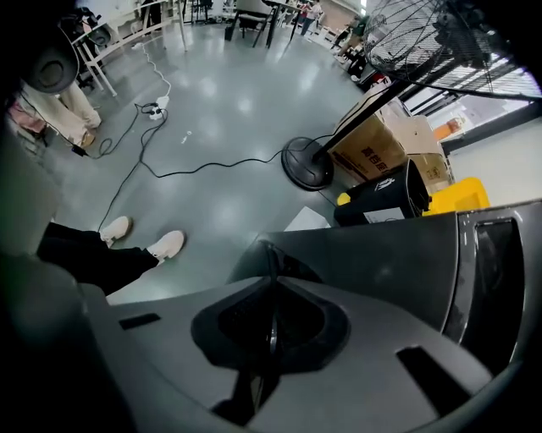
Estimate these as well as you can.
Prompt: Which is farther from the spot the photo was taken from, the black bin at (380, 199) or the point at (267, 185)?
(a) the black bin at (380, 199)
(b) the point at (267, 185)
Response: b

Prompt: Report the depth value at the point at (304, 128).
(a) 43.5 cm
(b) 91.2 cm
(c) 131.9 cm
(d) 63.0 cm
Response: b

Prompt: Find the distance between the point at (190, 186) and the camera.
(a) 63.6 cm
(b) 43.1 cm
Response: a

